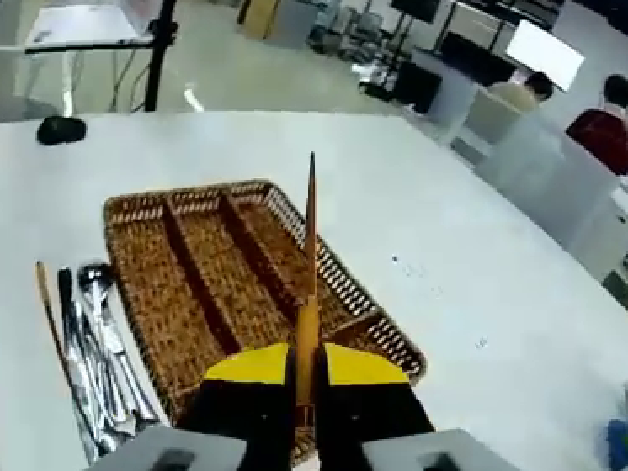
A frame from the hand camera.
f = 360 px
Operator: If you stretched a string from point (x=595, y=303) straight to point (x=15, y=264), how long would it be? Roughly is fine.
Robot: The distance is about 111 cm.
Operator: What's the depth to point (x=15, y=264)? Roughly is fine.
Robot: It's about 31 cm away.
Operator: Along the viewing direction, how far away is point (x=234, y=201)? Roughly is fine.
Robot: 51 cm or so.
